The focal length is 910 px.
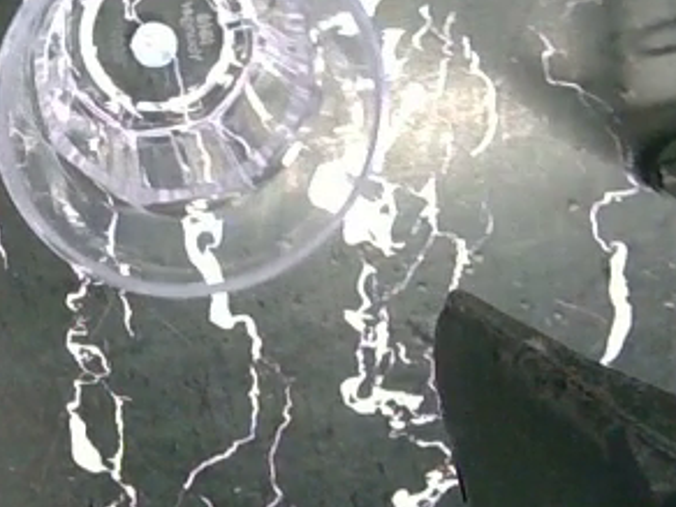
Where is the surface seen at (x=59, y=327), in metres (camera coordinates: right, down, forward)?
(-0.093, 0.025, 0.295)

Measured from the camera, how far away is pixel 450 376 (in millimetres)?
144

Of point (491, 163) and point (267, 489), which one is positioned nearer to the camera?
point (491, 163)

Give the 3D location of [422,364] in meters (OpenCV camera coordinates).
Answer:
(0.029, 0.039, 0.340)

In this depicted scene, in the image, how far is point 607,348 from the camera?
358 mm

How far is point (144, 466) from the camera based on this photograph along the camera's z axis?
32.8cm

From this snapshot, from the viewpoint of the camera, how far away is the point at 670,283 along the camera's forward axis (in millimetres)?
352

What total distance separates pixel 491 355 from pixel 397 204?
18.7cm

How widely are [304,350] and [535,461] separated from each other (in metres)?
0.216

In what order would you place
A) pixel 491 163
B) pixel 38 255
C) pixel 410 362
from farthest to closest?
pixel 410 362
pixel 491 163
pixel 38 255

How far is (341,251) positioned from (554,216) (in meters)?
0.075

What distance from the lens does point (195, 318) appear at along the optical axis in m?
0.307

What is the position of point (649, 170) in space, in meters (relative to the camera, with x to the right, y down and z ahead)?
(0.104, -0.029, 0.329)

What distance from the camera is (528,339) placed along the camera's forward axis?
4.68 inches

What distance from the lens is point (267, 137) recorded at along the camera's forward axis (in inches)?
11.09

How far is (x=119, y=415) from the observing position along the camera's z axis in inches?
12.43

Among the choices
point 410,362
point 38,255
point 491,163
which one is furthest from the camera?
point 410,362

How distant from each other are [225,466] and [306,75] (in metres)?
0.149

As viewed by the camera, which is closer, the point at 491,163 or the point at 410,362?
the point at 491,163

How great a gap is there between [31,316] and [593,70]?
20.0 centimetres

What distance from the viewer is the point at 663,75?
31.5cm

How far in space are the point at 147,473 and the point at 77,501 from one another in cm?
2.8

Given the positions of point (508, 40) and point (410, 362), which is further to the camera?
point (410, 362)
